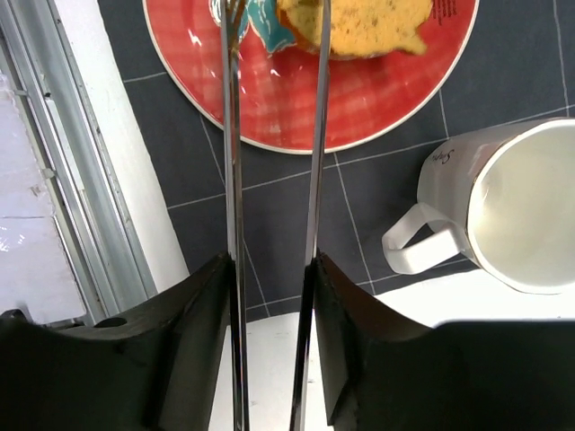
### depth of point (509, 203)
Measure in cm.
22.9 cm

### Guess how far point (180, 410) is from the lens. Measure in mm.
78 mm

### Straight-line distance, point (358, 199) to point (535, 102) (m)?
0.145 m

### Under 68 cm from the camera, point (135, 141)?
Yes

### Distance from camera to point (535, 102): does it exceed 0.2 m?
Yes

